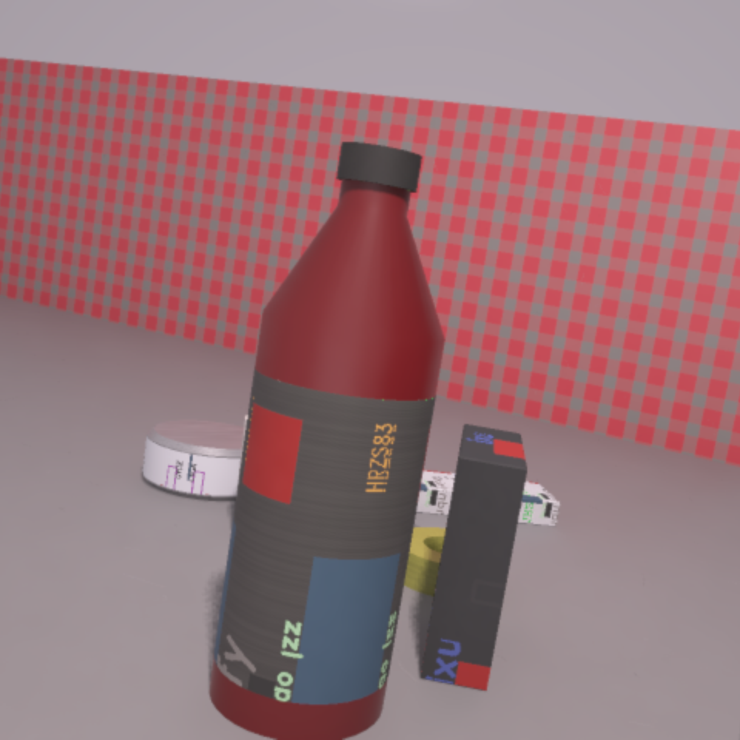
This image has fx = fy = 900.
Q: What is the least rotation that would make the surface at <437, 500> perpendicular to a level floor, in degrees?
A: about 0°
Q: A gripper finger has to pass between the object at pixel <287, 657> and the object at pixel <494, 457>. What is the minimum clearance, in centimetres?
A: about 2.3 centimeters
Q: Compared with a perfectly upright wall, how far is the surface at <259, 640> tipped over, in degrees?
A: about 0°
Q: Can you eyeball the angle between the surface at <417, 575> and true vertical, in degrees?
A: about 0°
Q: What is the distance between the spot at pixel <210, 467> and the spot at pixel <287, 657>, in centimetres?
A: about 27.3 centimeters
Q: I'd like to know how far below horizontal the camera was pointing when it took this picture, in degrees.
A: about 8°
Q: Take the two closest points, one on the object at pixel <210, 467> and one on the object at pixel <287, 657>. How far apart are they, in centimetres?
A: about 20.7 centimeters
